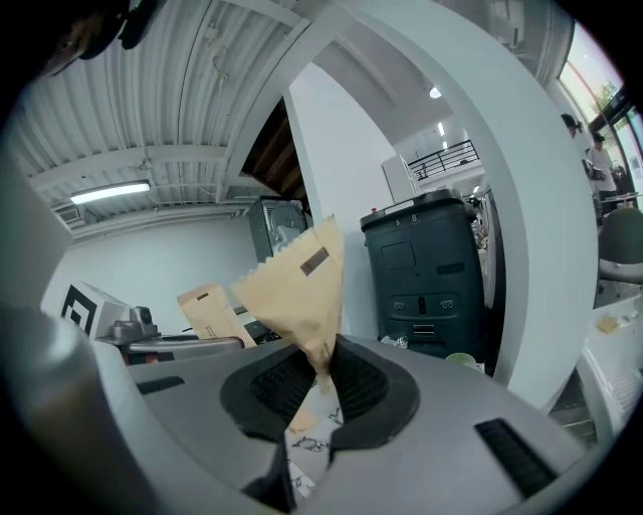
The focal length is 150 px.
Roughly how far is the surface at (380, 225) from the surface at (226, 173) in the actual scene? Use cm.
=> ~226 centimetres
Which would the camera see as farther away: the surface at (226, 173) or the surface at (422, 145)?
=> Probably the surface at (422, 145).
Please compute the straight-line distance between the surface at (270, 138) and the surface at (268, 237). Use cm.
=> Around 126 centimetres, point to point.
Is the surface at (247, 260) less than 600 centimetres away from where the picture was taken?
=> yes
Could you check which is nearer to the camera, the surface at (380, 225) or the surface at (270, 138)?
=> That would be the surface at (380, 225).
